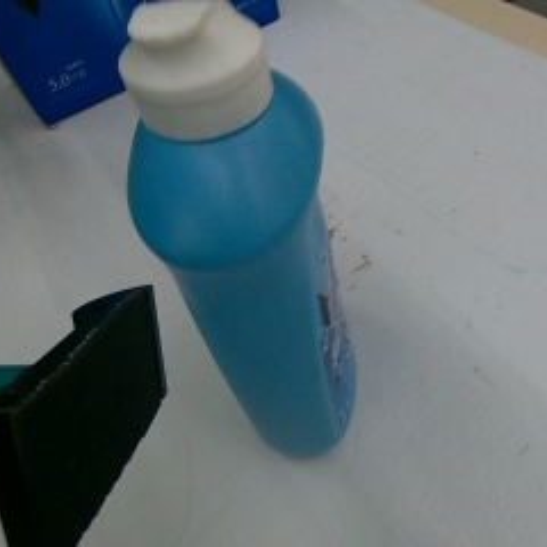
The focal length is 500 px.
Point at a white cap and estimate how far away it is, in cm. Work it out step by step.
Position in the image: (194, 69)
Opposite edges: (122, 74), (267, 66)
Size in the image = √((267 − 122)² + (74 − 66)²) = 145 px
Real size ≈ 3.2 cm
Distance = focal length × real size / size in the image = 500 × 3.2 / 145 = 11.0 cm
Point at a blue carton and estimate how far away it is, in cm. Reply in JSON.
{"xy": [58, 39], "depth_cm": 38.4}
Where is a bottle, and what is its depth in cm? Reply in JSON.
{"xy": [229, 142], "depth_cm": 11.8}
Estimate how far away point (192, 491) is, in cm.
23.2
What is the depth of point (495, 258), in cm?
29.9
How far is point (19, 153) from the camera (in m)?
0.402
